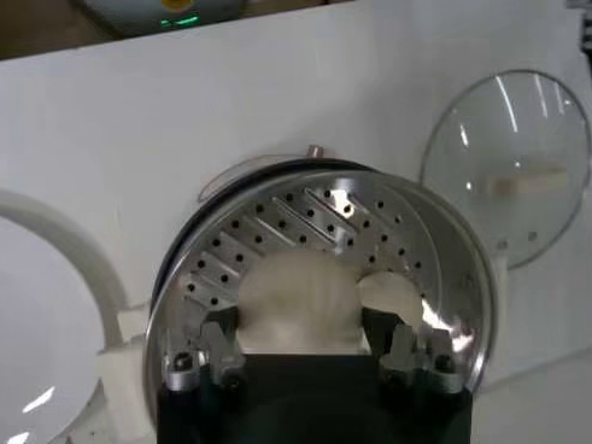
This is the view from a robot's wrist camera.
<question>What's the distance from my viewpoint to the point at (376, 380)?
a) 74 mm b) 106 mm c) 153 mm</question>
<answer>c) 153 mm</answer>
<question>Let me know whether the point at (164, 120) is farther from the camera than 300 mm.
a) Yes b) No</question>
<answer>a) Yes</answer>
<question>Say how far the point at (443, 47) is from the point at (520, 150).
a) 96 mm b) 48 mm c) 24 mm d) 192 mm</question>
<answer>d) 192 mm</answer>
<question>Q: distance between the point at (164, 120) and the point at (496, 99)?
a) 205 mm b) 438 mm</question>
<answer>b) 438 mm</answer>
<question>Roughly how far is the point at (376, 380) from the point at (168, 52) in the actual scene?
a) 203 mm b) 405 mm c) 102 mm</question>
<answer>b) 405 mm</answer>
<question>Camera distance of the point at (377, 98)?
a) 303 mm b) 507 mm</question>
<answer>b) 507 mm</answer>
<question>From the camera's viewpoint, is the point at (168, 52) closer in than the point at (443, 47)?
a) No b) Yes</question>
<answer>b) Yes</answer>
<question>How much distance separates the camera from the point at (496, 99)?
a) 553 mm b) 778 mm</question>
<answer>a) 553 mm</answer>
